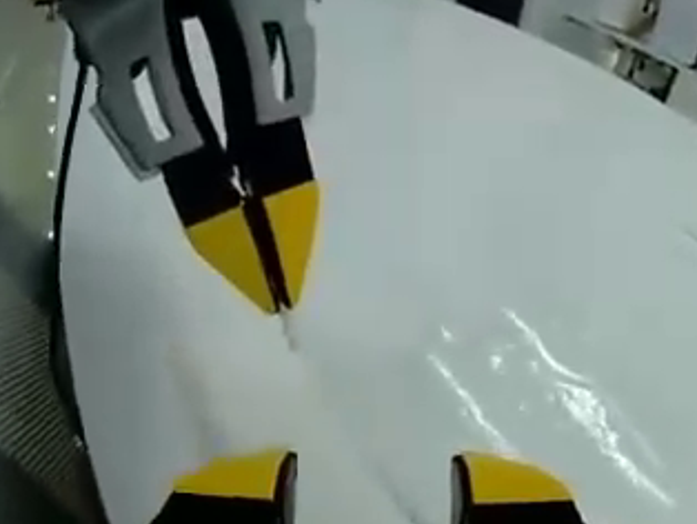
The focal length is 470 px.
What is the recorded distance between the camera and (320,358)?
10.23 inches

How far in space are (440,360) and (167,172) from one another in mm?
188

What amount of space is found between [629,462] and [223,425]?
227 millimetres

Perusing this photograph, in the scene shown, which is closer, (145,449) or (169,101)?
(169,101)

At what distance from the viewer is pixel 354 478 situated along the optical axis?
8.19 inches

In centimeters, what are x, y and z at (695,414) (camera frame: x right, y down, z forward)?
(23.8, 11.2, 25.1)

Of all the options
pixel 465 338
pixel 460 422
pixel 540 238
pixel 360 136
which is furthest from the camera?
pixel 360 136

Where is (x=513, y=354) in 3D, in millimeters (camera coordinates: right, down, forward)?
(103, 59, 280)

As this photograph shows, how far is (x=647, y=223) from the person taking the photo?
44.2 centimetres

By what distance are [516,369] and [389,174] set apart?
0.224 meters

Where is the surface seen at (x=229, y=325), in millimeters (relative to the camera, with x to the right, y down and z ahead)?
(-69, 37, 267)

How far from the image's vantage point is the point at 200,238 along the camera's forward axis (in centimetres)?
16.2

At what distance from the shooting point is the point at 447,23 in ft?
3.531

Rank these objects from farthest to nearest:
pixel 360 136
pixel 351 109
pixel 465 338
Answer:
pixel 351 109 > pixel 360 136 > pixel 465 338

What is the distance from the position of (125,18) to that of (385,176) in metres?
0.317

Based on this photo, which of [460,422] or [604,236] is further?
[604,236]

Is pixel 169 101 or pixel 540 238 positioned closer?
pixel 169 101

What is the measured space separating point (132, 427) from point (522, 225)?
34.0cm

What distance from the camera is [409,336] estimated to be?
28.2 centimetres

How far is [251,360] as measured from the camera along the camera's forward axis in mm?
252

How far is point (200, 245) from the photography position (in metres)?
0.162

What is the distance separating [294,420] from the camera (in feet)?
0.746

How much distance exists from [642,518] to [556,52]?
1.209 metres
